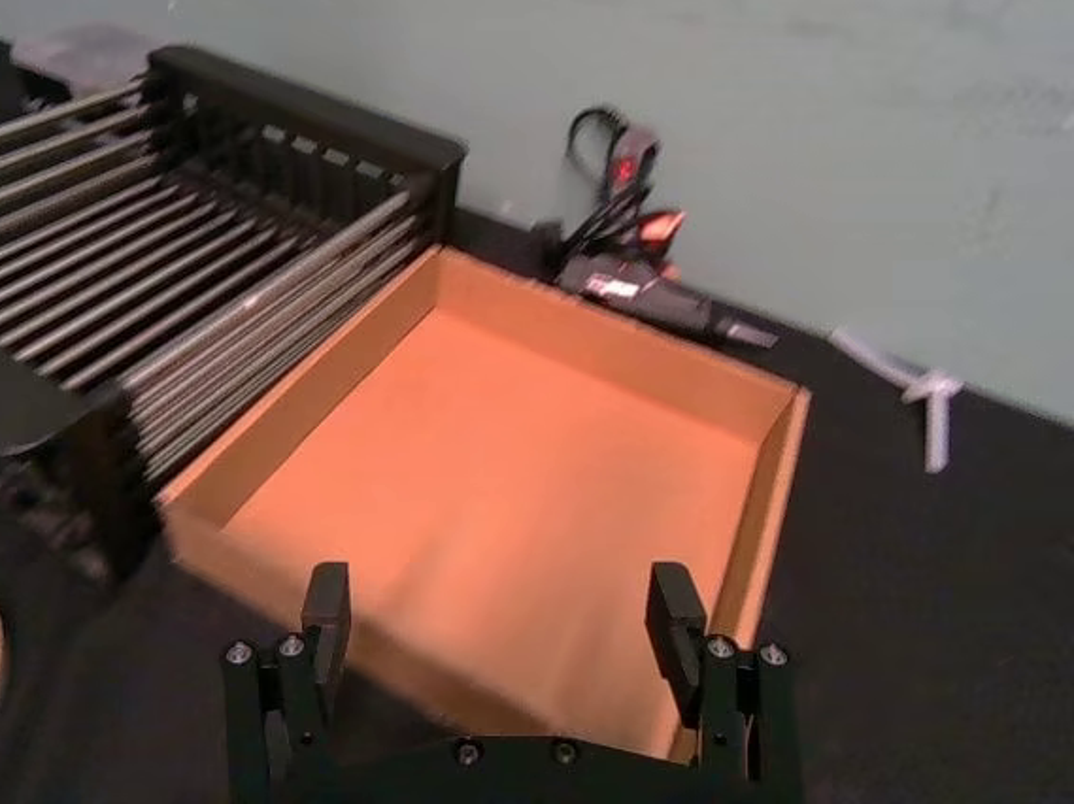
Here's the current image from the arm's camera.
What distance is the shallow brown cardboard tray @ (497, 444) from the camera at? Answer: I'd estimate 34.8 centimetres.
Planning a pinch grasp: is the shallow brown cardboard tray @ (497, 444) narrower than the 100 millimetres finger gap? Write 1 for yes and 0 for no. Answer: 0
